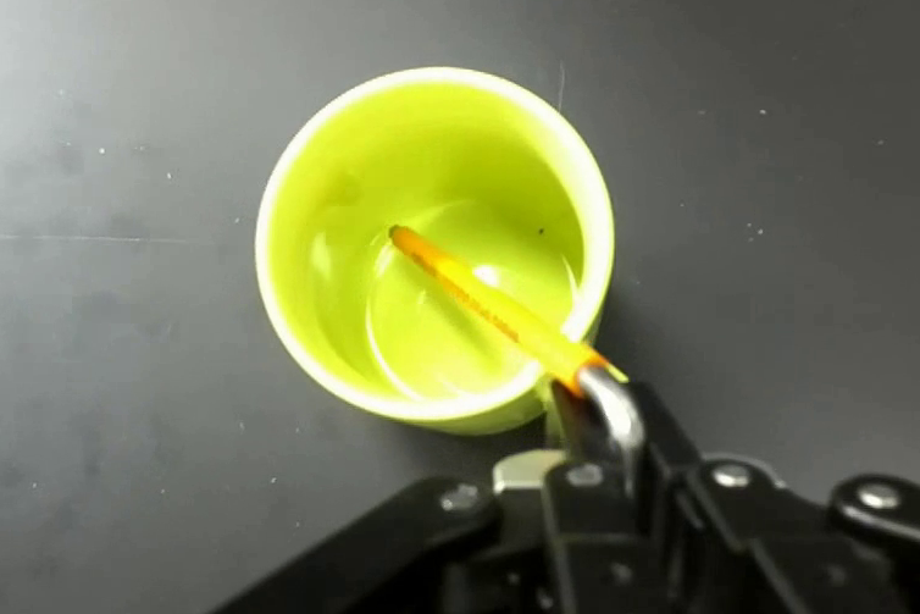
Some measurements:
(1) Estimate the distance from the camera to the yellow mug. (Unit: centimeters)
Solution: ~23.9 centimeters.
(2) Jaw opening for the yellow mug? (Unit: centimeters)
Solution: ~8.5 centimeters.
